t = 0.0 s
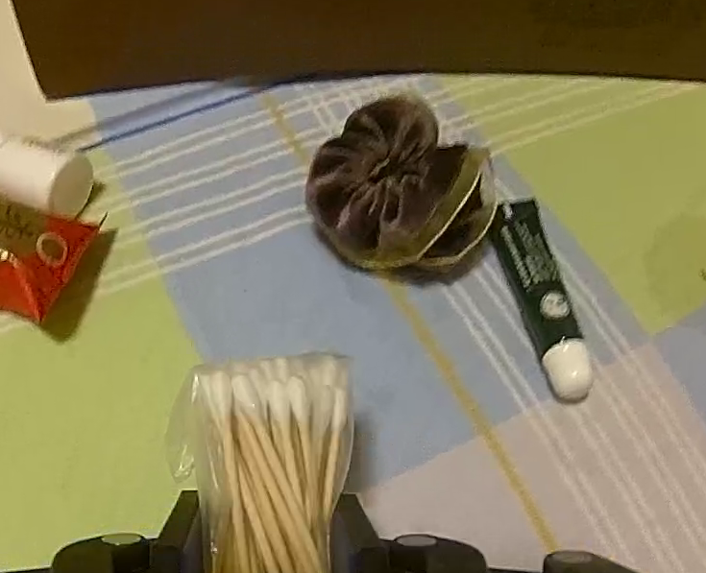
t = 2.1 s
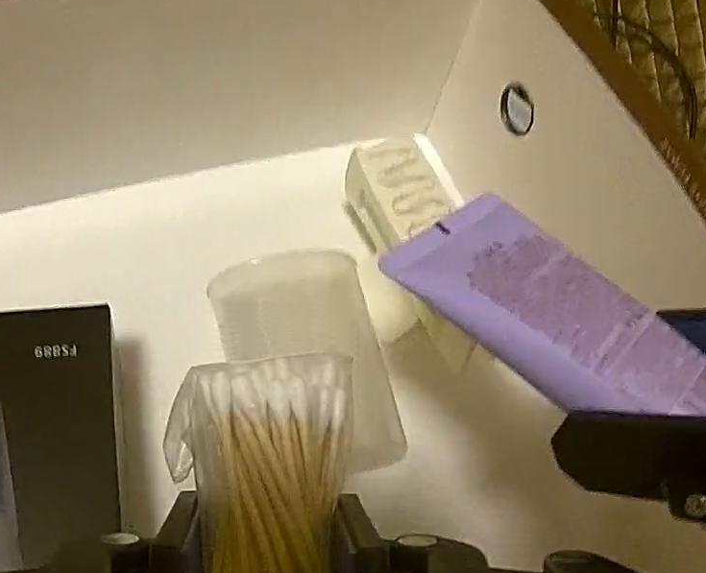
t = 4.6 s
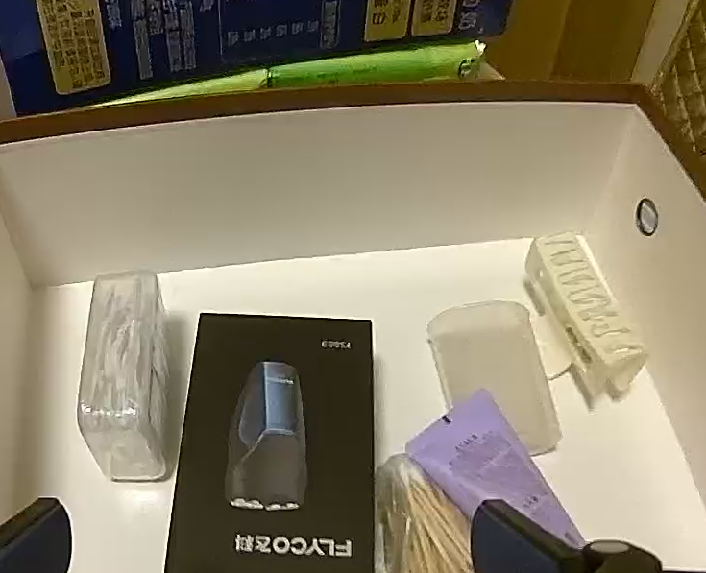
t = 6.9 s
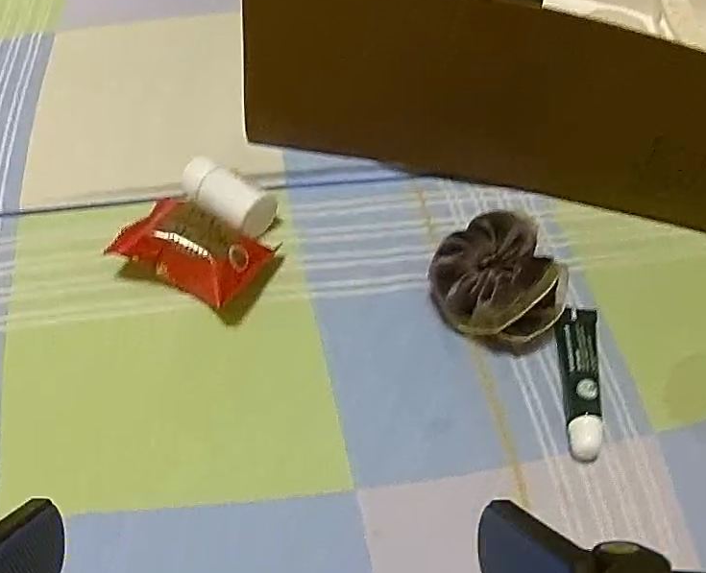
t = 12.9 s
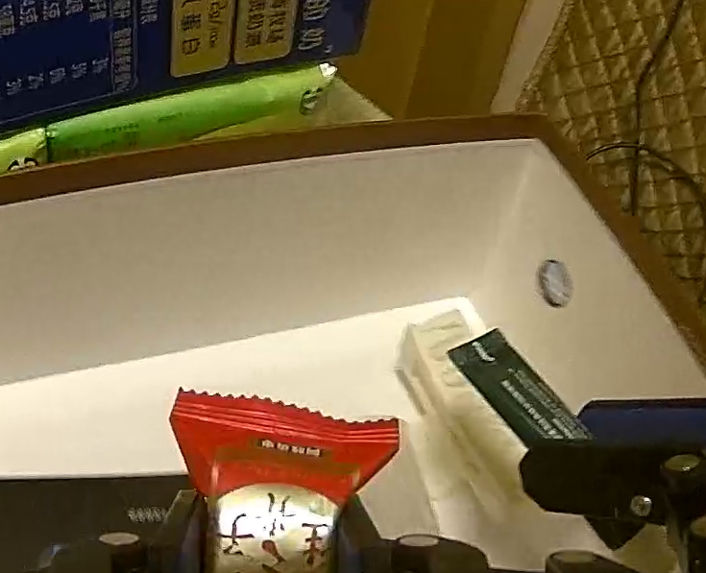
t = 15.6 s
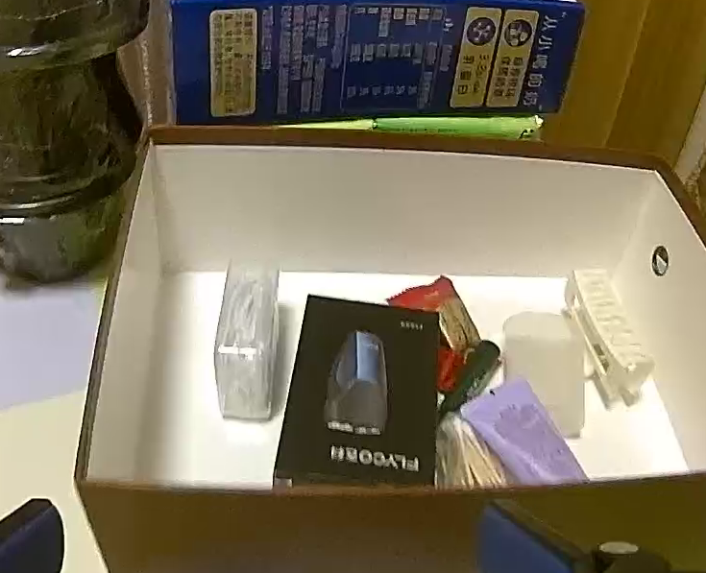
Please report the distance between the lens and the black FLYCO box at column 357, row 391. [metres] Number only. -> 0.369
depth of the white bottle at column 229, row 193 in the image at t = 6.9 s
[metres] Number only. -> 0.345
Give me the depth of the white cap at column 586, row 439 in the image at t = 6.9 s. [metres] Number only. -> 0.293
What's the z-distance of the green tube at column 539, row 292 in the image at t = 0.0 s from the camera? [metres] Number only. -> 0.236
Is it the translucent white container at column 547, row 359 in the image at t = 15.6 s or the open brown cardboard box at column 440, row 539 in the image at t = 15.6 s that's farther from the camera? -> translucent white container
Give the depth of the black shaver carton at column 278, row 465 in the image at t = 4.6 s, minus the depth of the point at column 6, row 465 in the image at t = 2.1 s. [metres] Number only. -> 0.102
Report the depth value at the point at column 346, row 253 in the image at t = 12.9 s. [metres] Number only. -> 0.300
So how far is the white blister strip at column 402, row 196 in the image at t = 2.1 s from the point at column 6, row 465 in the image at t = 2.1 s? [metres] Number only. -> 0.158
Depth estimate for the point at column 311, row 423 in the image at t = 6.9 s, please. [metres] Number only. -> 0.298
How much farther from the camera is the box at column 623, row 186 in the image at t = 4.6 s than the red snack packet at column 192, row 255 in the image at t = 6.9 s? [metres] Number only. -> 0.066
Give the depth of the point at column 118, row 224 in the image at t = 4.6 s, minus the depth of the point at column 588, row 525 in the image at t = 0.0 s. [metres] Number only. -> 0.149
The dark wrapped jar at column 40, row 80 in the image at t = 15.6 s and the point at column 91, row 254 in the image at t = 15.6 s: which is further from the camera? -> point at column 91, row 254 in the image at t = 15.6 s
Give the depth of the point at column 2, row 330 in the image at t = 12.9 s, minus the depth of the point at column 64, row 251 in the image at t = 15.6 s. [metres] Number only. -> -0.183
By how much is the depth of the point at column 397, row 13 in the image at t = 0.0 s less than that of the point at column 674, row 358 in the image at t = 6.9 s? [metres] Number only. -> 0.060
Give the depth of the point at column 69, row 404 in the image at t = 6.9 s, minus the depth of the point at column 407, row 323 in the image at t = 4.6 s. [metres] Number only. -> -0.092
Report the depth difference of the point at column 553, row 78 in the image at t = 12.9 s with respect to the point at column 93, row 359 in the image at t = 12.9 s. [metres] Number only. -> 0.492
